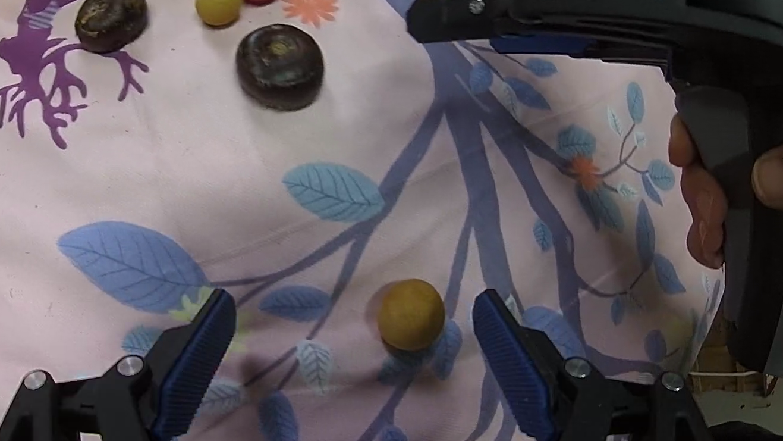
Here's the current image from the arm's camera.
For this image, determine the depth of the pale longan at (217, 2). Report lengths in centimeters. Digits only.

15.9

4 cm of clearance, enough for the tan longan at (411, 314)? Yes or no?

yes

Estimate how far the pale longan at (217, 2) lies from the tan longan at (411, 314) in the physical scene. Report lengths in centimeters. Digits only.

17.2

